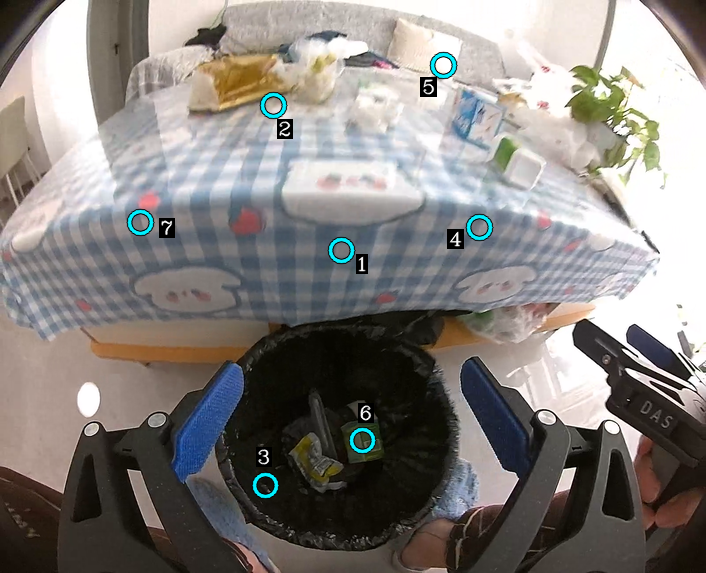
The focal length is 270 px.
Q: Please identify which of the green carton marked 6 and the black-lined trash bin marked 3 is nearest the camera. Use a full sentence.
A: Of the green carton marked 6 and the black-lined trash bin marked 3, the lower depth value goes to the black-lined trash bin.
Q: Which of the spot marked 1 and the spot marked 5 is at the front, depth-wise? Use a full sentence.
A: Looking at the spot marked 1 and the spot marked 5, what sits nearer the lens is the spot marked 1.
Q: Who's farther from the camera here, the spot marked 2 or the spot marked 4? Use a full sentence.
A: Between the spot marked 2 and the spot marked 4, the greater distance from the camera belongs to the spot marked 2.
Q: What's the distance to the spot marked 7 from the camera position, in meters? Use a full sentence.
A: Looking through the camera, the spot marked 7 is about 0.153 m away.
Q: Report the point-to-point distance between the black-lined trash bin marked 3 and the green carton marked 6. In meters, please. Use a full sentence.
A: Going straight from the black-lined trash bin marked 3 to the green carton marked 6 covers 0.205 m.
